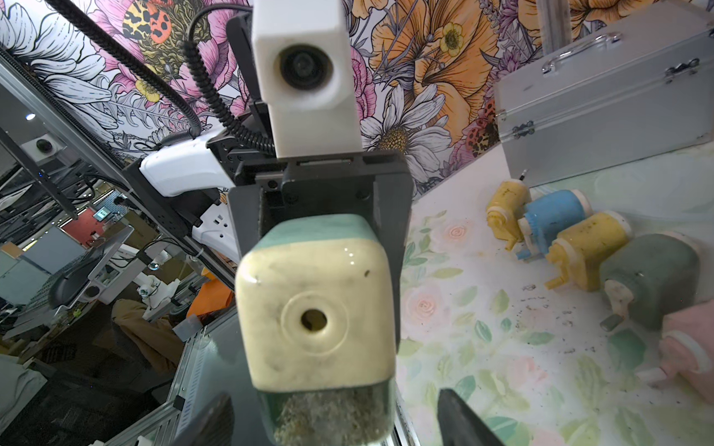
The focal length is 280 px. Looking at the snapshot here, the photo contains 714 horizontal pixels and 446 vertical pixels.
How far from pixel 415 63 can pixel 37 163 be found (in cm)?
81.9

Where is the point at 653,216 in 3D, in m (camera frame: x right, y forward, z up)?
(0.417, 0.435, 0.006)

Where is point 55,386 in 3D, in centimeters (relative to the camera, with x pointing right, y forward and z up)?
(-124.2, 99.4, -62.2)

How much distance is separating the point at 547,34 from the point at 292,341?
90.9cm

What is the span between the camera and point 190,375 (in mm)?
706

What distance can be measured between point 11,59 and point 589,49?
40.82 inches

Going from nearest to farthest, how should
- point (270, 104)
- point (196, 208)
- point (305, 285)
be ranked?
point (305, 285) < point (270, 104) < point (196, 208)

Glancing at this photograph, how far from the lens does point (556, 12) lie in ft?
2.30

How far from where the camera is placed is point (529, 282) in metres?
0.45

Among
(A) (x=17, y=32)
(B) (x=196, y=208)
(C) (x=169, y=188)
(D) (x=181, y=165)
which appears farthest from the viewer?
(A) (x=17, y=32)

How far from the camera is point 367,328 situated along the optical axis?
89 mm

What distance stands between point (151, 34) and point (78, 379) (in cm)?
133.9

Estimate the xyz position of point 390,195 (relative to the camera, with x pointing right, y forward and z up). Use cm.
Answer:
(1.6, 14.4, 1.2)

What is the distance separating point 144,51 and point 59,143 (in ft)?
0.83

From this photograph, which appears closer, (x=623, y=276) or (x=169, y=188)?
(x=623, y=276)

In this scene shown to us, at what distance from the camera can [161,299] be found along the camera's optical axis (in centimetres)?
109.3

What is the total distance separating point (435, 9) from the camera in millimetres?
655

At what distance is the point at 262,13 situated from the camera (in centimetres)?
9.3

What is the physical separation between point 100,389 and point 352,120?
159.9 cm

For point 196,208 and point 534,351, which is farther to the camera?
point 196,208

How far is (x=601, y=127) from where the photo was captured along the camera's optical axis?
19.51 inches

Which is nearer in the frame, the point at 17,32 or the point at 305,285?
the point at 305,285

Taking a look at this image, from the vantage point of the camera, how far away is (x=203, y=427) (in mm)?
66
